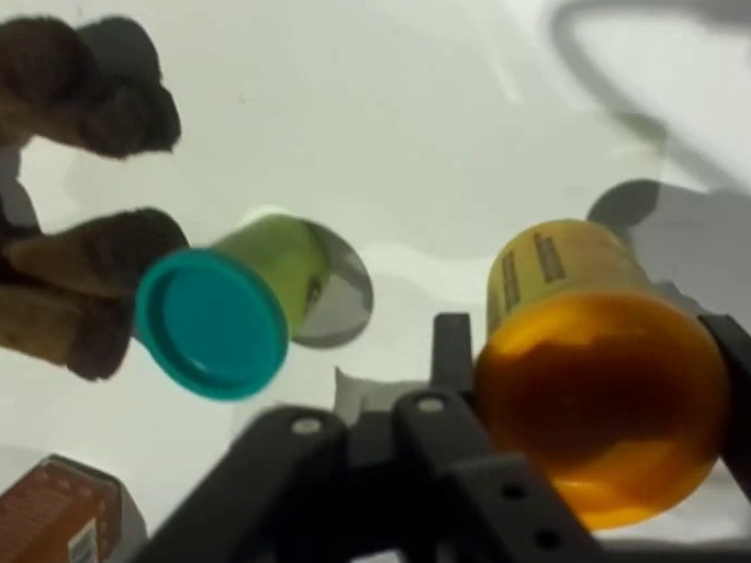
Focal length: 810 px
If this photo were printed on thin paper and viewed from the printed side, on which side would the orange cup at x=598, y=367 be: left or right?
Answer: right
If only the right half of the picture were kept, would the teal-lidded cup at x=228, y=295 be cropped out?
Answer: yes
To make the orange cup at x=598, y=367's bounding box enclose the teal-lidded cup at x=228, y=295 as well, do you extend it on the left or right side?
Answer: left
